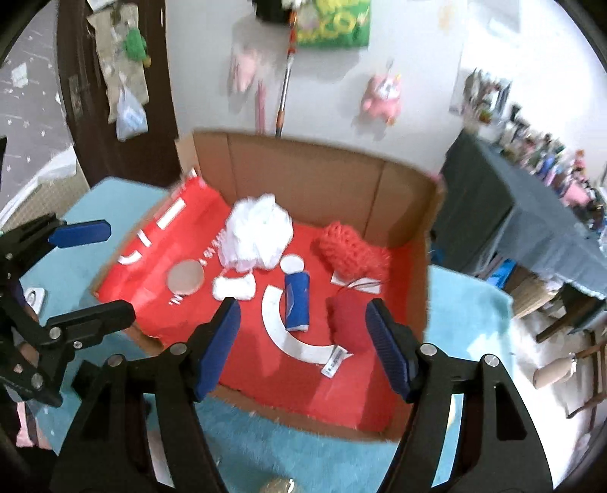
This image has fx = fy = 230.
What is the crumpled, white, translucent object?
It appears to be a crumpled white plastic bag.
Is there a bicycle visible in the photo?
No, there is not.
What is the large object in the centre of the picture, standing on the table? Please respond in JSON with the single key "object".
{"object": "open cardboard box"}
Range to the blue roll at 297,303?
The range from the camera to the blue roll at 297,303 is 0.254 metres.
